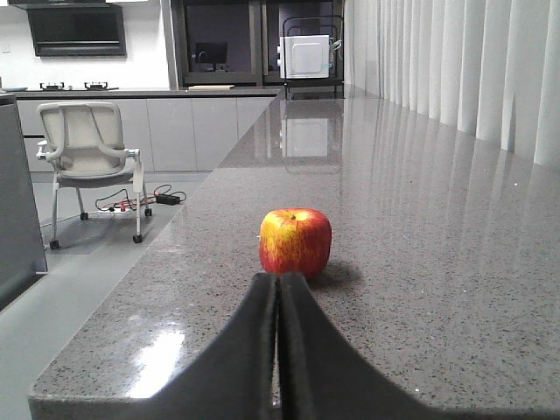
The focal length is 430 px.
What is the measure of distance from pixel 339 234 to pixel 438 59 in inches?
46.81

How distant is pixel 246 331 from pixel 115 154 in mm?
2821

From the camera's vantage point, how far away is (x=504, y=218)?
566 mm

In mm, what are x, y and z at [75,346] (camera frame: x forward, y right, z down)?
(319, -150, 112)

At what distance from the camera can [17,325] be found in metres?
1.90

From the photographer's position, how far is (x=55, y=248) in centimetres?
273.0

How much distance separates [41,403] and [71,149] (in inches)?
107.14

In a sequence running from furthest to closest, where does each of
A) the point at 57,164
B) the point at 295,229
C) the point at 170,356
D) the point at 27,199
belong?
the point at 57,164
the point at 27,199
the point at 295,229
the point at 170,356

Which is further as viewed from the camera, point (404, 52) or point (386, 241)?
point (404, 52)

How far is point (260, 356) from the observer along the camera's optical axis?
0.08 m

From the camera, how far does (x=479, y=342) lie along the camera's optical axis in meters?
0.32

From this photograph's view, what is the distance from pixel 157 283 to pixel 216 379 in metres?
0.36

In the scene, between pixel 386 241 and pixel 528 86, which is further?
pixel 528 86

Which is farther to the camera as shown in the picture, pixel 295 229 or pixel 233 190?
pixel 233 190

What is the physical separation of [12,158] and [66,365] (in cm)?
222.0

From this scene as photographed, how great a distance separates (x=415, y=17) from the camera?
5.887 feet

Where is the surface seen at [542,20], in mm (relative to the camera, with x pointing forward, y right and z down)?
(868, 520, -345)

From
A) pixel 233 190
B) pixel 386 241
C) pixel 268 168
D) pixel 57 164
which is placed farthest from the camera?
pixel 57 164

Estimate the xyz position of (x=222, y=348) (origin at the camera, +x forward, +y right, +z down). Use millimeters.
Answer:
(82, -11, 29)

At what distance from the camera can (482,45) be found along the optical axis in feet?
3.79

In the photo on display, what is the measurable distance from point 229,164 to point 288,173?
18.7cm

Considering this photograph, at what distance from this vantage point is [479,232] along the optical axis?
52.2 centimetres

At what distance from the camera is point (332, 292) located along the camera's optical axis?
387 millimetres
